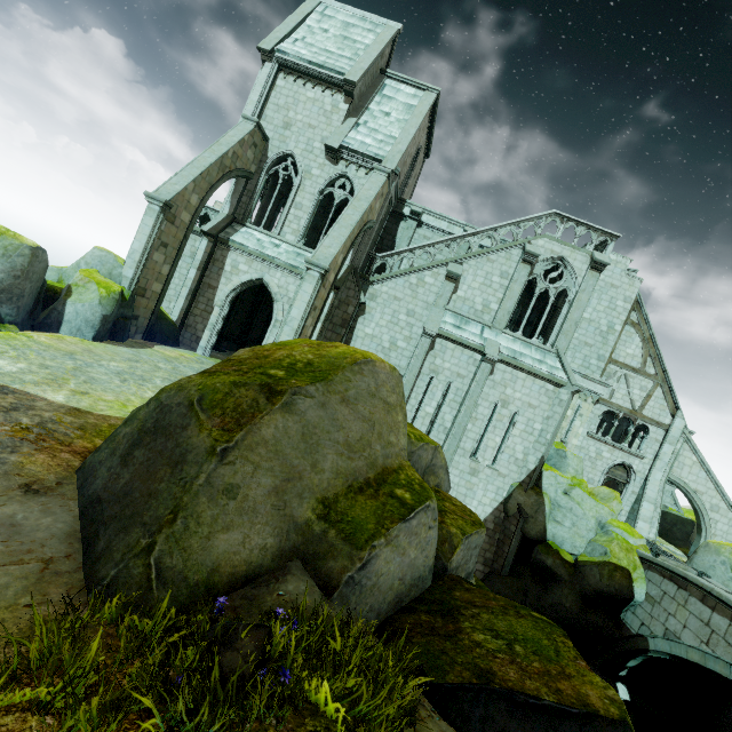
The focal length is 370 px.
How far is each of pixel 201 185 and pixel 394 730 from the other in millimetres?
18489

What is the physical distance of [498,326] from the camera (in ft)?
60.5

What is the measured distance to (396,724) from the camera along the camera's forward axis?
116 inches

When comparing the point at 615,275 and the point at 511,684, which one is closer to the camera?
the point at 511,684

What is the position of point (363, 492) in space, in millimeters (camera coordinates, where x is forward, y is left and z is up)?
(5953, 47, -2056)

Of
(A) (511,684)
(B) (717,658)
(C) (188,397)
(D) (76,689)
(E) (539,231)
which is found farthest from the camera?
(E) (539,231)

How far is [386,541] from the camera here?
520cm

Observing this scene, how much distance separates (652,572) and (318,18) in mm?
31069

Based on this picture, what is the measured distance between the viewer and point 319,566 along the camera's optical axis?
475 centimetres

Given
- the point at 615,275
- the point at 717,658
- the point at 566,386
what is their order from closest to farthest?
the point at 717,658 → the point at 566,386 → the point at 615,275

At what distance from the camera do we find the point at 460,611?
563 cm

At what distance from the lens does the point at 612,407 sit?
21.4 meters

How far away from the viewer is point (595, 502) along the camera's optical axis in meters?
16.3

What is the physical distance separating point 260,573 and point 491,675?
2.90 m

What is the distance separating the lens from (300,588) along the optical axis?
436cm

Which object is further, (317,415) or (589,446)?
(589,446)

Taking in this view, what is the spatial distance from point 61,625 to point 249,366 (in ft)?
13.4

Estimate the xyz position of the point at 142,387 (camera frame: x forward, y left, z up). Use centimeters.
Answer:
(1023, 625, -59)

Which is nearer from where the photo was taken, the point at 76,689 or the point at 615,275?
the point at 76,689

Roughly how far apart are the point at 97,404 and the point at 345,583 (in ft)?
22.2

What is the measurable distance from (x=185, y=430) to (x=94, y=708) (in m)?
2.92

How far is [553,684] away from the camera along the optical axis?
416 centimetres

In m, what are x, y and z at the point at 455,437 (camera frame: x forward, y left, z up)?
(17.47, -4.29, -3.41)
